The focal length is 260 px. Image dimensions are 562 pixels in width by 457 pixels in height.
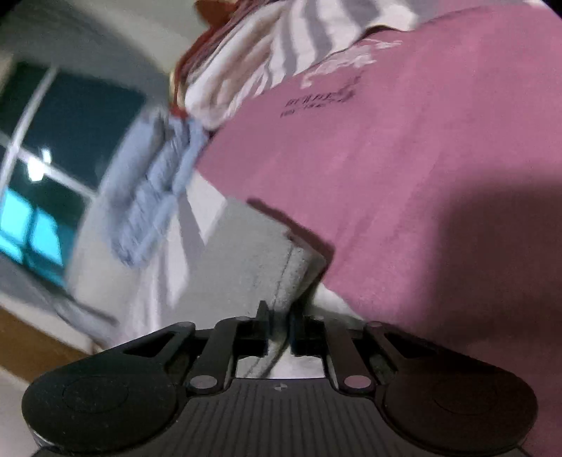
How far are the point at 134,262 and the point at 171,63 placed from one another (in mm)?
1371

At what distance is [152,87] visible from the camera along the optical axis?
49.49 inches

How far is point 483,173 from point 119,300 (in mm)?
2034

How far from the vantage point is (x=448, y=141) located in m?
0.105

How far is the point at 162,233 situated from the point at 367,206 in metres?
0.743

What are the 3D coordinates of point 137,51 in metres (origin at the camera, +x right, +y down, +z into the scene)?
(-0.939, -1.253, 1.171)

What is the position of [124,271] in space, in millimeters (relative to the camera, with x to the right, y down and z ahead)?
(-1091, 195, 1591)

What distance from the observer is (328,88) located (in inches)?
9.68

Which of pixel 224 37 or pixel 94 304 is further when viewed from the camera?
pixel 94 304

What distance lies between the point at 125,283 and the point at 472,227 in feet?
6.417

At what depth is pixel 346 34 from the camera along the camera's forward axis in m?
0.265

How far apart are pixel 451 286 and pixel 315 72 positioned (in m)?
0.336

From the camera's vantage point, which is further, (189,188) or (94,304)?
(94,304)

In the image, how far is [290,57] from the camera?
0.394 meters

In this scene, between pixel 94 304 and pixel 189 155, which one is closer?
pixel 189 155

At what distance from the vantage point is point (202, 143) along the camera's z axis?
755mm

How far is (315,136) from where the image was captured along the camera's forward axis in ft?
0.710

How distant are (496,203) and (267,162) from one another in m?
0.233

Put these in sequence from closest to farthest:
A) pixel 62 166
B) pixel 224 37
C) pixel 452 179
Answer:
pixel 452 179
pixel 224 37
pixel 62 166

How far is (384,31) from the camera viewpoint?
0.210m

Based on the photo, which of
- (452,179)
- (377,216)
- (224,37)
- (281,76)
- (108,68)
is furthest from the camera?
(108,68)

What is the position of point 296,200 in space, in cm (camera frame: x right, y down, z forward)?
(1.2, -3.2, 19.2)

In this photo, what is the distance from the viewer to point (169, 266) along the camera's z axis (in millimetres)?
444
